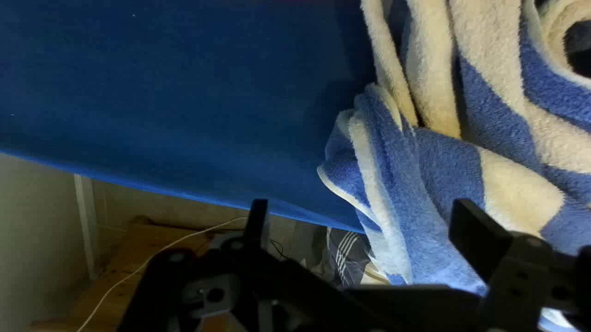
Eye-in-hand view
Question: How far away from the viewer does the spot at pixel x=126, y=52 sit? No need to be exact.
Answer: 37 centimetres

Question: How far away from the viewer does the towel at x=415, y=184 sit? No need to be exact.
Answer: 25 centimetres

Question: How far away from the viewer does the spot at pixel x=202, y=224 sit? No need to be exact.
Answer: 172 centimetres

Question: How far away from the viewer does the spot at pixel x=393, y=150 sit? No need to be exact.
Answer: 25 centimetres

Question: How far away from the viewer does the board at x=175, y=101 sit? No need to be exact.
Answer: 40 centimetres

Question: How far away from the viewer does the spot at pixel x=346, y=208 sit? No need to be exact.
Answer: 44 centimetres

